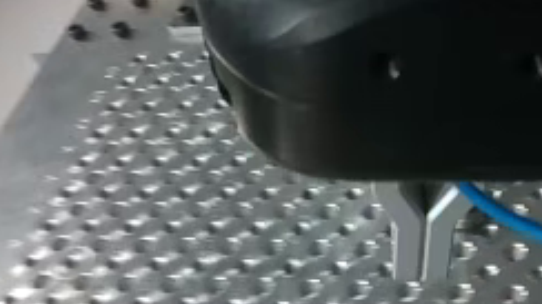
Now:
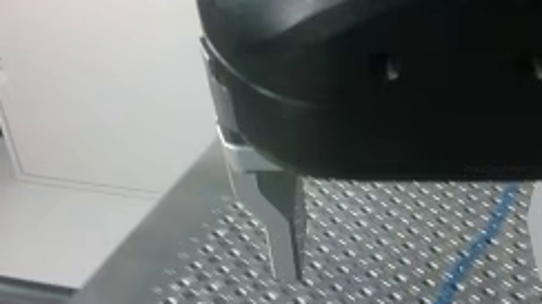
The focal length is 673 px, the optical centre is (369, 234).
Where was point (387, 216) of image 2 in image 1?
out of view
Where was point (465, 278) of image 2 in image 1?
out of view
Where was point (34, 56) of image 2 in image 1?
out of view
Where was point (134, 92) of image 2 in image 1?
out of view
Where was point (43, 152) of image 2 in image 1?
out of view
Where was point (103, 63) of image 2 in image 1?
out of view
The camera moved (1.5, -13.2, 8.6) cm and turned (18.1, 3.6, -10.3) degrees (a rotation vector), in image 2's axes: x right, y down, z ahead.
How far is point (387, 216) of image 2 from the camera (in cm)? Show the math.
Match in image 1: out of view, so can't triangulate
Depth by eye ≈ 52.6 cm
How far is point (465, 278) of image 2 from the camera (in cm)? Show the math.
Match in image 1: out of view, so can't triangulate
Depth by eye ≈ 46.2 cm
